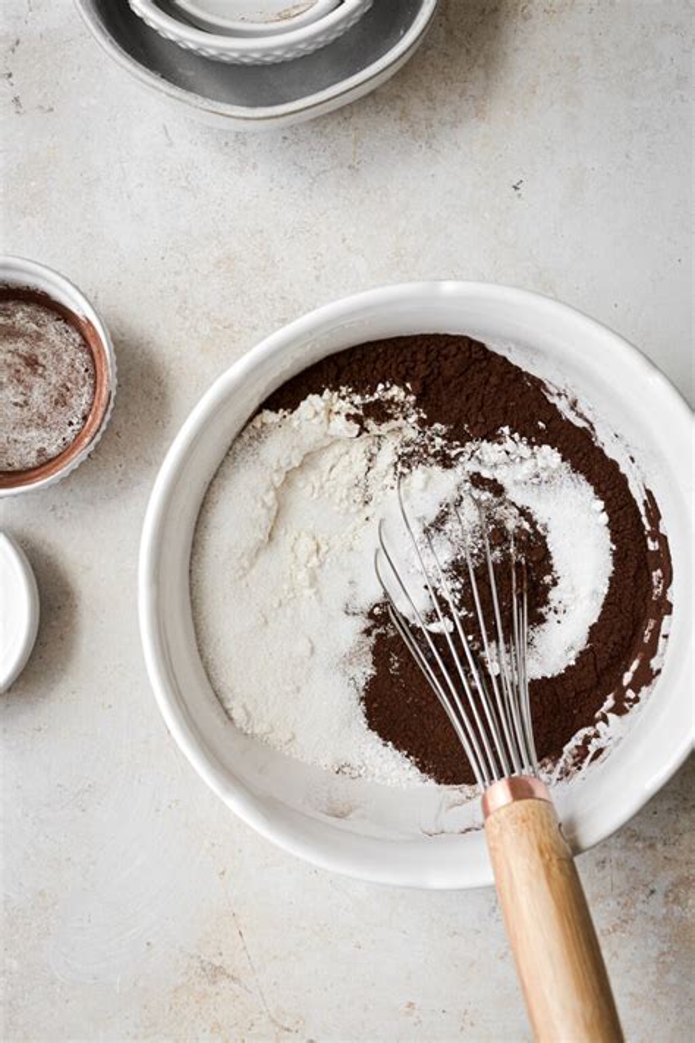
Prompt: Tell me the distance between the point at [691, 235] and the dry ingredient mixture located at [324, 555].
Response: ~20.4 cm

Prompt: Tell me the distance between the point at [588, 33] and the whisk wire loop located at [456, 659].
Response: ~27.0 cm

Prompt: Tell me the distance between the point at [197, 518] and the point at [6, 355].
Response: ~11.1 cm

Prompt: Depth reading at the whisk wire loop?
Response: ~60.6 cm

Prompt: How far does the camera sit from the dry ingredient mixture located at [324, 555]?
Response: ~62.8 cm

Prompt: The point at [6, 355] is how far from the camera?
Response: ~65.0 cm

